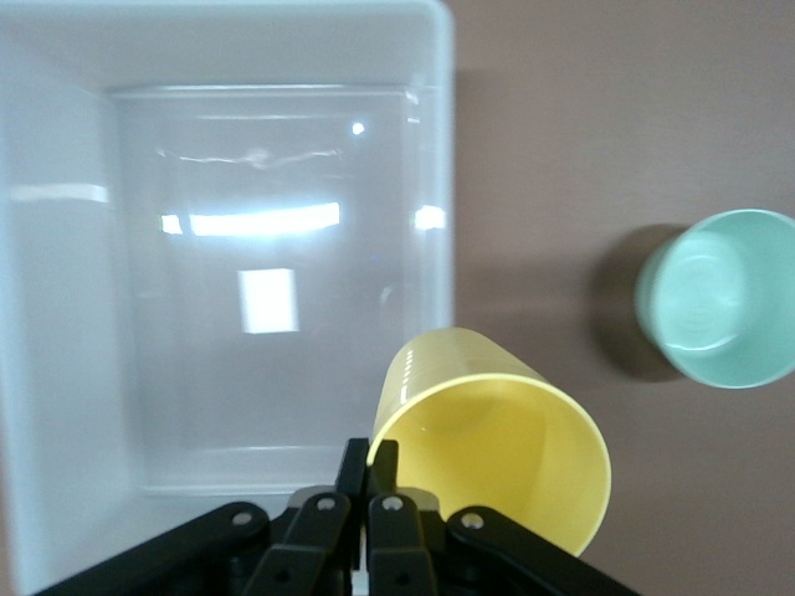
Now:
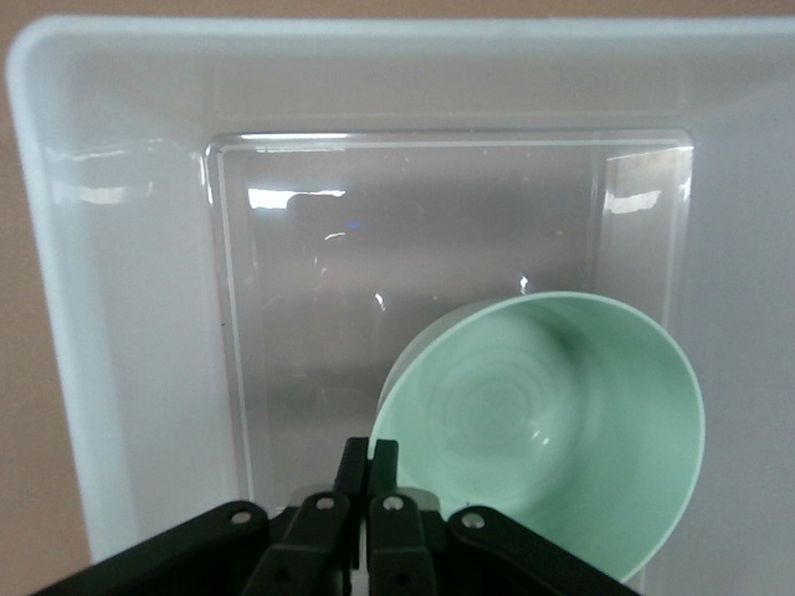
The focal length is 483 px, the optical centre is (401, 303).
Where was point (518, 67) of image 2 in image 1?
[229, 28]
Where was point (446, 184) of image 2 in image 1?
[253, 120]
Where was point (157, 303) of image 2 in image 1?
[47, 169]
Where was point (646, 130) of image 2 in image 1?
[383, 86]
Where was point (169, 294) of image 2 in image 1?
[59, 169]
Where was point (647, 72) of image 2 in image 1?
[307, 31]
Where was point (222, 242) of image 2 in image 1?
[110, 156]
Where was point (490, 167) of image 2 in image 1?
[281, 109]
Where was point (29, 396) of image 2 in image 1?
out of view
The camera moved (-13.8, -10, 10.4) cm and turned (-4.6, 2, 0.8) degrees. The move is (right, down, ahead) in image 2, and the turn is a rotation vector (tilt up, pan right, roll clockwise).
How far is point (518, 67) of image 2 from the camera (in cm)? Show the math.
Same point in image 1: (229, 28)
Lens distortion: small
Corrected for the turn = (229, 28) rotated by (4.6, -2, -0.8) degrees = (196, -27)
Parallax in x = 196 - 518 = -322 px
Pixels from centre = 196 - 401 = -205 px
Depth = (focal length * move right - pixels from centre * move ahead) / parallax = (483 * (-13.8) - (-205) * 10.4) / (-322) = (-6665.4 - (-2132)) / (-322) = -4533.4 / (-322) = 14.1 cm
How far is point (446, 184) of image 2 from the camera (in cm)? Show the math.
Same point in image 1: (253, 120)
Lens distortion: small
Corrected for the turn = (253, 120) rotated by (4.6, -2, -0.8) degrees = (226, 74)
Parallax in x = 226 - 446 = -220 px
Pixels from centre = 226 - 401 = -175 px
Depth = (focal length * move right - pixels from centre * move ahead) / parallax = (483 * (-13.8) - (-175) * 10.4) / (-220) = (-6665.4 - (-1820)) / (-220) = -4845.4 / (-220) = 22.0 cm
